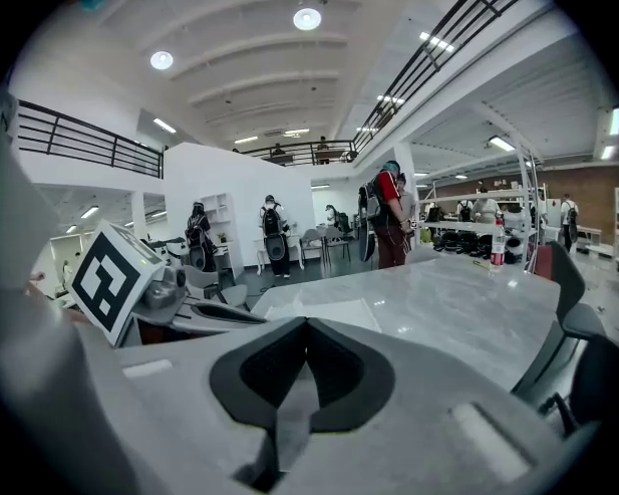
Say the depth of the spot at pixel (323, 307). Answer in m. Answer: 0.360
Order the spot at pixel (411, 287) and the spot at pixel (282, 325) by distance to the camera: which is closest? Answer: spot at pixel (282, 325)
Need depth of the spot at pixel (337, 301) from the camera. Answer in m. Answer: 0.520
whats closer to the camera the spot at pixel (386, 117) or the spot at pixel (176, 278) Answer: spot at pixel (176, 278)
Estimate the camera's range to the spot at pixel (249, 300). Answer in m. Answer: 1.983
Say how far the spot at pixel (282, 325) is from the spot at pixel (323, 307). Answer in m. Answer: 0.292
dist the spot at pixel (386, 117) to the spot at pixel (249, 300) (m)? Answer: 4.673
How far is the spot at pixel (411, 287) from the spot at pixel (176, 278) (m)? Answer: 0.659
